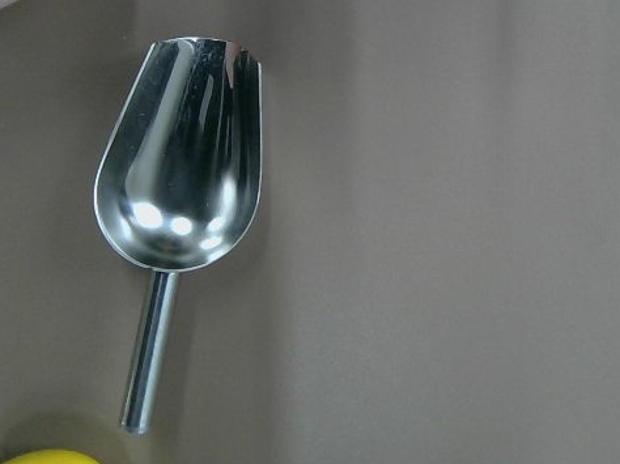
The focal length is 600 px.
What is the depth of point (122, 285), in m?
0.40
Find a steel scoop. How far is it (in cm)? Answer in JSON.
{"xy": [183, 156], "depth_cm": 36.8}
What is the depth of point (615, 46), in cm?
39.8
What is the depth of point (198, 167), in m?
0.37
